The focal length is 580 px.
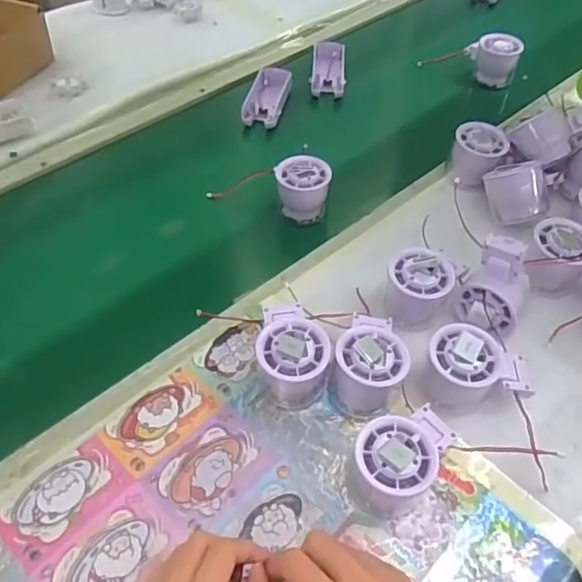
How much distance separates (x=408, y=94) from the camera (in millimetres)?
826

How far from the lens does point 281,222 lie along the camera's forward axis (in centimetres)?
66.0

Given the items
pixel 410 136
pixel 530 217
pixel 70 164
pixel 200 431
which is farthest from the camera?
pixel 410 136

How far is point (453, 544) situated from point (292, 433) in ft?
0.47

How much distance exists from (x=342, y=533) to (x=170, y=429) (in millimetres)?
156

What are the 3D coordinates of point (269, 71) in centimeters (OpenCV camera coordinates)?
(-2.9, -29.2, 77.6)

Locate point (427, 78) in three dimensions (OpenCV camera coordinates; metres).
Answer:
(0.196, -0.306, 0.841)

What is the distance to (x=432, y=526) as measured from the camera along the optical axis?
0.43m

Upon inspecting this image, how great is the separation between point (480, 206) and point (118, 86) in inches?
19.36

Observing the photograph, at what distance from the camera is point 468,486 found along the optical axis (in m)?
0.45

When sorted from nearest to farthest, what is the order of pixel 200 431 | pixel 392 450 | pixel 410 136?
pixel 392 450
pixel 200 431
pixel 410 136

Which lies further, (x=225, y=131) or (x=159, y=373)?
(x=225, y=131)

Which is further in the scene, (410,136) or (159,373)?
(410,136)

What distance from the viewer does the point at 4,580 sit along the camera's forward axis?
0.40m

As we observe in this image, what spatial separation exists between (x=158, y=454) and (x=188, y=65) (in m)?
0.57

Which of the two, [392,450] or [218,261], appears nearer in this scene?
[392,450]

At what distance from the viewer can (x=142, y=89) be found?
0.78m

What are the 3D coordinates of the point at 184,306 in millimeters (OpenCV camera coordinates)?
(-106, 16, 578)

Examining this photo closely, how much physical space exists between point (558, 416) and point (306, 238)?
12.40 inches

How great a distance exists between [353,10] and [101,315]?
66.5 centimetres

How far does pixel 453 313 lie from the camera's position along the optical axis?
540 mm

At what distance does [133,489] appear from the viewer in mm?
438

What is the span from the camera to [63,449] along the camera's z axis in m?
0.45
